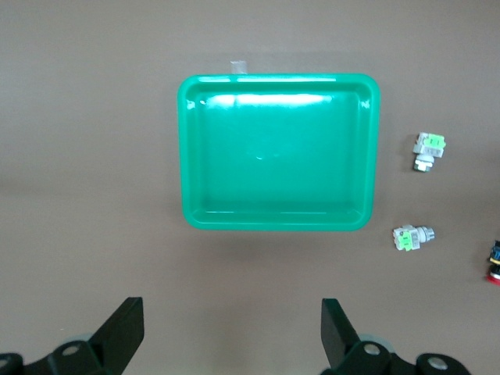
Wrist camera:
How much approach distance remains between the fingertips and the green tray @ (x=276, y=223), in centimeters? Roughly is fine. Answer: 37 centimeters
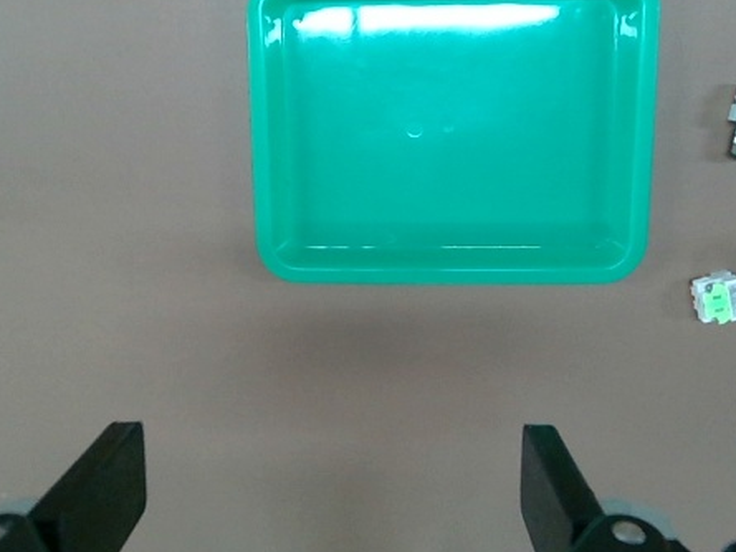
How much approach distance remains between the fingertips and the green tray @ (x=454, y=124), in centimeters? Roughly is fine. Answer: 40 centimeters
